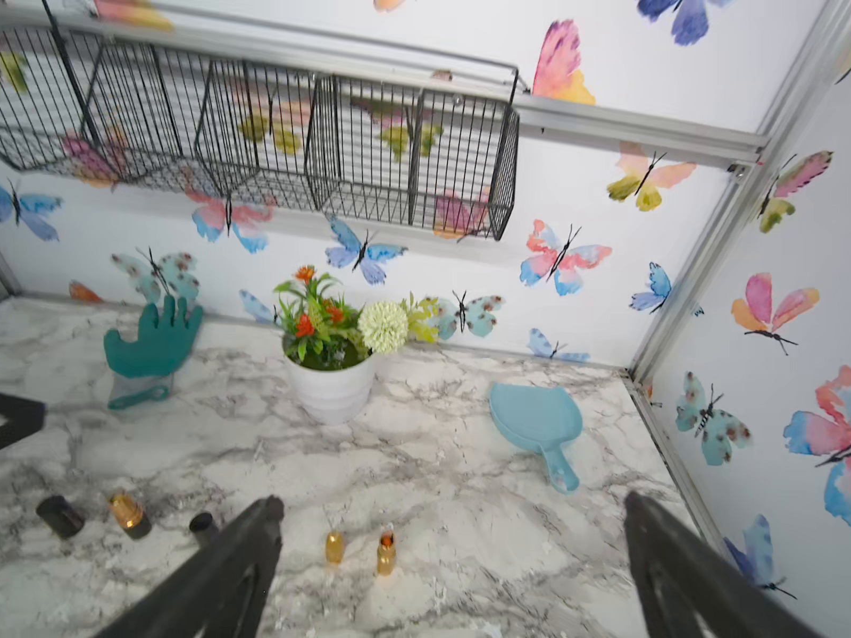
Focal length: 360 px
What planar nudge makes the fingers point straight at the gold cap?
Go 4.4 inches to the left and 10.8 inches down.

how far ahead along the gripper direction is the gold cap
I'd say 6.6 inches.

